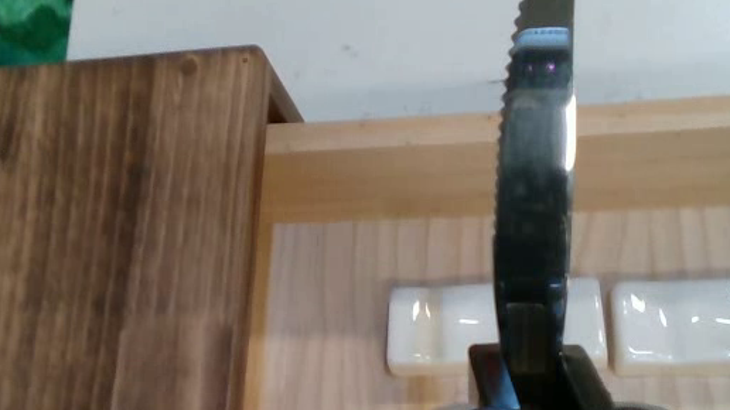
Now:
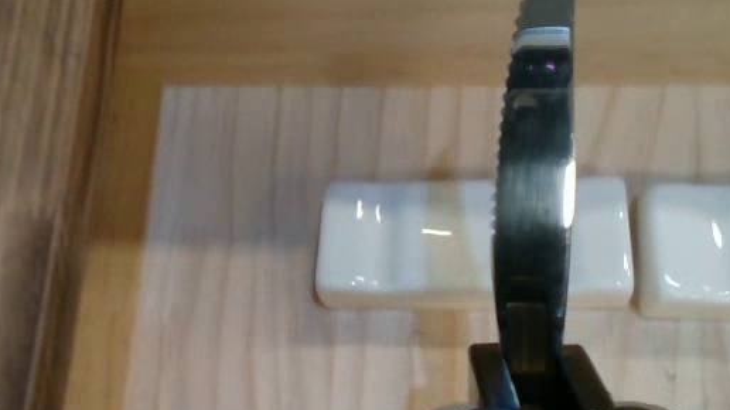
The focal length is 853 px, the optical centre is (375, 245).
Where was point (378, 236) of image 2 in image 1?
[428, 325]
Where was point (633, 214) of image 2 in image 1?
[607, 302]
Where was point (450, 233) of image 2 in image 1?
[478, 322]
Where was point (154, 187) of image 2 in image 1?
[269, 295]
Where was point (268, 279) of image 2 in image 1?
[352, 358]
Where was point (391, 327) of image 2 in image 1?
[441, 389]
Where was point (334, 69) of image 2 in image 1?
[393, 209]
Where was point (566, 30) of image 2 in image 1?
moved
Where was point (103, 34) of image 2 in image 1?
[253, 210]
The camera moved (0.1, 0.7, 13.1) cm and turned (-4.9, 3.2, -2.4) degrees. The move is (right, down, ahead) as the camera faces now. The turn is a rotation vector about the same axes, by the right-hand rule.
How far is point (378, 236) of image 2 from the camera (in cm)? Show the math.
In image 1: (428, 325)
Lens distortion: small
Without the rotation = (428, 325) rotated by (4.9, -3.2, 2.4) degrees = (378, 253)
Shift in y = 253 - 236 = 17 px
Pixels from centre = 253 - 245 = 8 px
Depth = (focal length · move down - pixels from centre · move ahead) / shift = (853 · 0.7 - 8 · 13.1) / 17 = (597.1 - 104.8) / 17 = 492.3 / 17 = 29.0 cm
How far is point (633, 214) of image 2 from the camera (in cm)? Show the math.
In image 1: (607, 302)
Lens distortion: small
Without the rotation = (607, 302) rotated by (4.9, -3.2, 2.4) degrees = (555, 237)
Shift in x = 555 - 633 = -78 px
Pixels from centre = 555 - 375 = 180 px
Depth = (focal length · move right - pixels from centre · move ahead) / shift = (853 · 0.1 - 180 · 13.1) / (-78) = (85.3 - 2358) / (-78) = -2272.7 / (-78) = 29.1 cm
